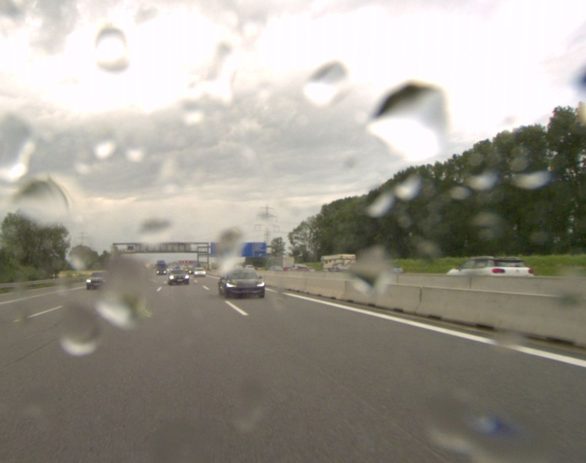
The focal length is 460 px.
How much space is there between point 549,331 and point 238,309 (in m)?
10.1

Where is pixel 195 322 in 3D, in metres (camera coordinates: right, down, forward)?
(-2.96, 2.70, 13.35)

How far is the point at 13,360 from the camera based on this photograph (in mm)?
7578

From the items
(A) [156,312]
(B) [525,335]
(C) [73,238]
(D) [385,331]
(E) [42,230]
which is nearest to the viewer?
(B) [525,335]

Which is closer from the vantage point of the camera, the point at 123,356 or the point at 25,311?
the point at 123,356

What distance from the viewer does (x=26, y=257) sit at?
159ft

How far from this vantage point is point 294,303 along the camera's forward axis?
20.0m

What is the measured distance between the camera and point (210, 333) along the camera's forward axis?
1127cm

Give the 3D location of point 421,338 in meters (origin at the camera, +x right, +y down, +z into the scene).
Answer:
(2.59, 2.36, 10.93)

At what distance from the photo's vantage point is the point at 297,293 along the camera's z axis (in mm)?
26948

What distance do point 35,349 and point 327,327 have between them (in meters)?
7.28

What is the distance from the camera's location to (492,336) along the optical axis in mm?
11603

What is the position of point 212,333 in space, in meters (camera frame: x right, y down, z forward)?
(-2.06, 2.54, 11.28)

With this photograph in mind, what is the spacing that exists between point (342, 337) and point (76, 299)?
719 inches

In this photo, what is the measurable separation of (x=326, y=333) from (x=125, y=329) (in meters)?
5.24

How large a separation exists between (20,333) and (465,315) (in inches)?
446

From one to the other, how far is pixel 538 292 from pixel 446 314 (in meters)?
5.23

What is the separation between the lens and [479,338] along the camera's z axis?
36.5 feet

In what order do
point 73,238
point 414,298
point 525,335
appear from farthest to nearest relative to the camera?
point 73,238
point 414,298
point 525,335

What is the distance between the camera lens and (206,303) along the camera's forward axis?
20.4 m

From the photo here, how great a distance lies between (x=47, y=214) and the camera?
53205 millimetres

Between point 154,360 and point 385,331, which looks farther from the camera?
point 385,331

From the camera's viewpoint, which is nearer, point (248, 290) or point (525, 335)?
point (525, 335)
